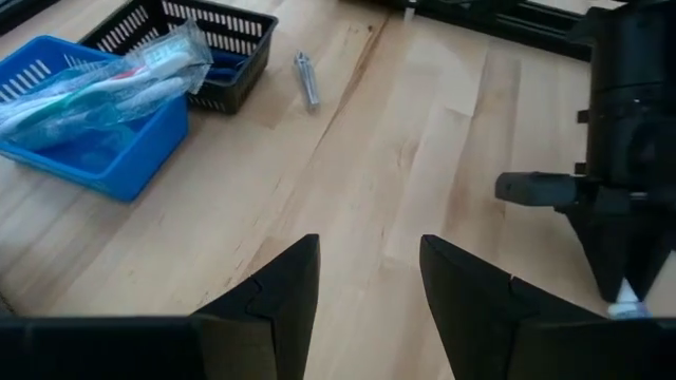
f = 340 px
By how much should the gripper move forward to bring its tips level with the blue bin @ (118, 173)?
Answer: Approximately 138 mm.
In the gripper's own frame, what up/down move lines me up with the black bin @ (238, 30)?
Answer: 95 mm up.
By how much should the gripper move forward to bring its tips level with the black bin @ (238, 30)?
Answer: Approximately 304 mm.
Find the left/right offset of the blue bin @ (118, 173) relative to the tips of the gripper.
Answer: 171 mm to the left.
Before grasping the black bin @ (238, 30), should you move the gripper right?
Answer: Nope.
